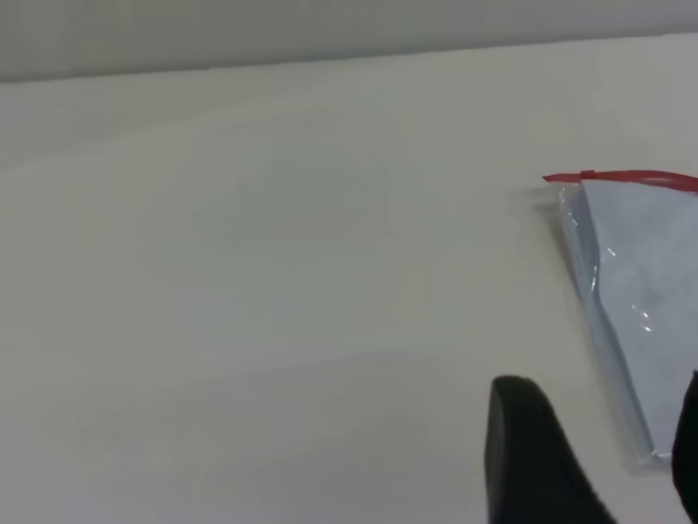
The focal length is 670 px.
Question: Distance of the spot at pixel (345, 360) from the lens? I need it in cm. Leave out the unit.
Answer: 45.3

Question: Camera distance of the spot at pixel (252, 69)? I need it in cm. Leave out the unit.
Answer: 68.3

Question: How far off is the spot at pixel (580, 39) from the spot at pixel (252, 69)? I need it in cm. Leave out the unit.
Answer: 34.7

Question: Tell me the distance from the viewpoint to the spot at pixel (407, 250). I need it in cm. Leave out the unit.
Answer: 51.8

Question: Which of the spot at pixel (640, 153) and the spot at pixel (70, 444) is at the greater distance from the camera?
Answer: spot at pixel (640, 153)

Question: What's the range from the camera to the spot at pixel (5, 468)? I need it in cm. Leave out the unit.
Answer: 40.6

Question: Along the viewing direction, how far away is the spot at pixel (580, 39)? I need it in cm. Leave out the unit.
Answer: 71.5

